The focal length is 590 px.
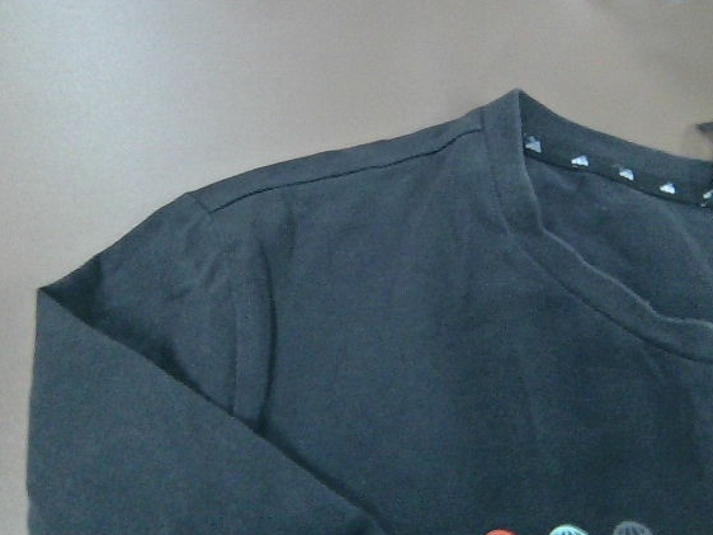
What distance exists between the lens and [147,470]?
189 mm

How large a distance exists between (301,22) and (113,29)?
85 mm

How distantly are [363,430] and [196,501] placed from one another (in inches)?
2.28

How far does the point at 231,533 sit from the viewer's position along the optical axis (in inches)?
7.21

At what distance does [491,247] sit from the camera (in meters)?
0.235

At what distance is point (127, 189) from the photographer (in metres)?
0.236

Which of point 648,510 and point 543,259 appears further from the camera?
point 543,259

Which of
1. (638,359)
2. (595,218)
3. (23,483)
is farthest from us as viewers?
(595,218)

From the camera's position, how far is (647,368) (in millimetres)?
222

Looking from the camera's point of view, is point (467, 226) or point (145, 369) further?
point (467, 226)

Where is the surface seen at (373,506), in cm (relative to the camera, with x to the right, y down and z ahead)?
(0.6, 7.9, 19.6)

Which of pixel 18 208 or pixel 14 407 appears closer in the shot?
pixel 14 407

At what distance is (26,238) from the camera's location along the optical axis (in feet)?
0.733

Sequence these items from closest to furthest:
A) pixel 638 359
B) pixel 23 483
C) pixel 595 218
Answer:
pixel 23 483, pixel 638 359, pixel 595 218

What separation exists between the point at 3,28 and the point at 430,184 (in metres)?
0.202

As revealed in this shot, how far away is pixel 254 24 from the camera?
27.8 cm

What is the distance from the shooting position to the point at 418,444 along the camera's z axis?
0.204 meters

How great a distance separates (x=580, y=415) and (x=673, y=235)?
92 mm

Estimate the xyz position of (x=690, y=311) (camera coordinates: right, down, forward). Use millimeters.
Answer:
(134, 18, 234)

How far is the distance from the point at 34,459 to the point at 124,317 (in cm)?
5.3

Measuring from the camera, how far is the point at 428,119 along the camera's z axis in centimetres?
26.5

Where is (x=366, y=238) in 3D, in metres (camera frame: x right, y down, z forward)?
(0.004, -0.011, 0.233)

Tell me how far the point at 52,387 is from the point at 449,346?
0.446 ft
